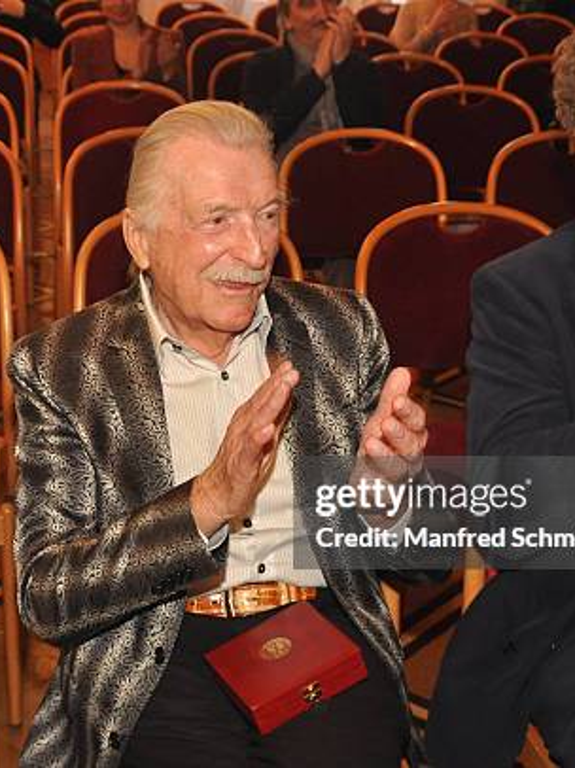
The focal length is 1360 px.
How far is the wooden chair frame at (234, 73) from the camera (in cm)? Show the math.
Endpoints: (243, 51), (227, 101)
Physical size: about 23.9 cm
Size in the image = sqrt((243 - 227)^2 + (101 - 51)^2) = 52 px
Depth = focal length * physical size / size in the image = 1360 * 23.9 / 52 = 625.1 cm
